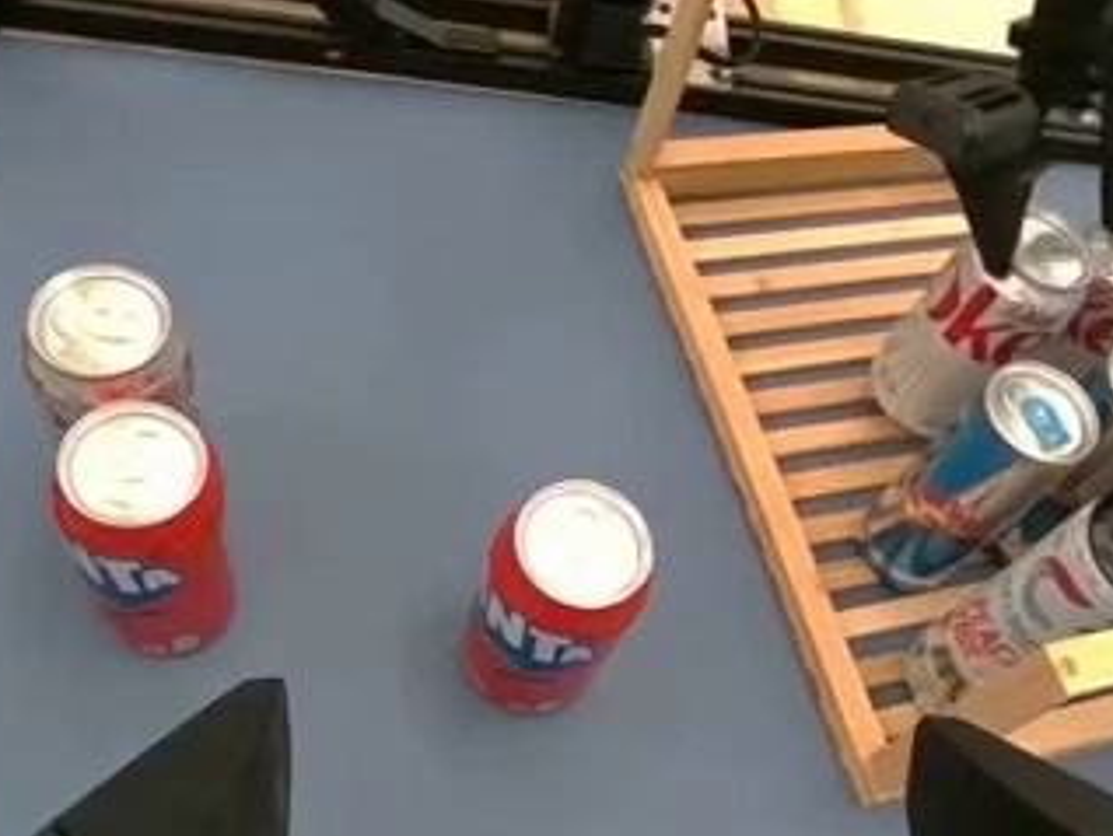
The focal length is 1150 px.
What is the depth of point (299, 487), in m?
0.56
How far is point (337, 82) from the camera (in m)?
0.68
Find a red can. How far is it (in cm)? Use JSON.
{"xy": [138, 463], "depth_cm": 42.0}
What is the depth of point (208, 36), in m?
0.67
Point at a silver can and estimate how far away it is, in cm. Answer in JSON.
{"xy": [985, 320], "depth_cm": 54.5}
